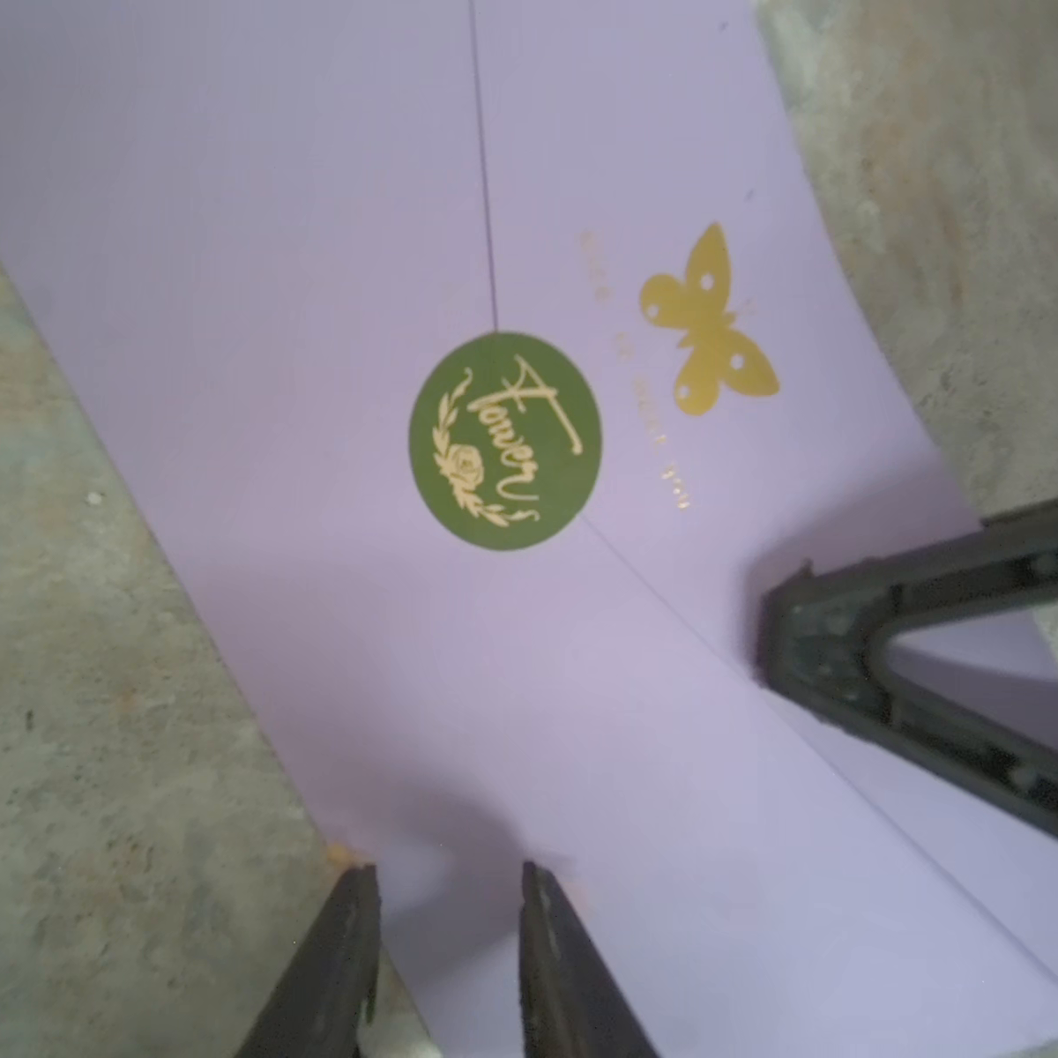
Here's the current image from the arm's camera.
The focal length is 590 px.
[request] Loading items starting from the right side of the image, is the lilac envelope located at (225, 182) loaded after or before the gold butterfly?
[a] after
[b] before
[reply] [a] after
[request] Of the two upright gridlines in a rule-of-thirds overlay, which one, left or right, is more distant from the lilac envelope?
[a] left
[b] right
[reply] [b] right
